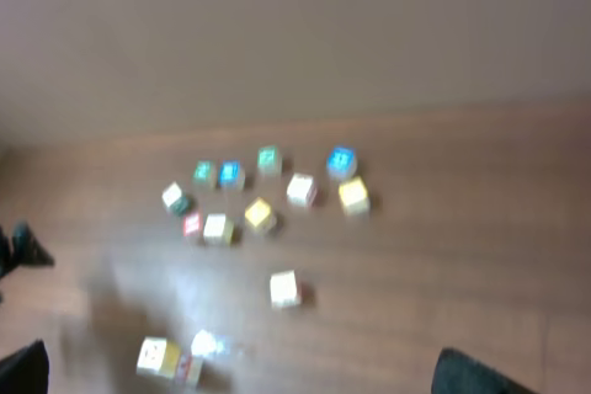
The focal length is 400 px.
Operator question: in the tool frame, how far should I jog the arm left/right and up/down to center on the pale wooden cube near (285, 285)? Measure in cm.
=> right by 5.1, down by 20.4
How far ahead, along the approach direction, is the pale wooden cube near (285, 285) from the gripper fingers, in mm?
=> 343
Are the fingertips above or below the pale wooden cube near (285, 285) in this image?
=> below
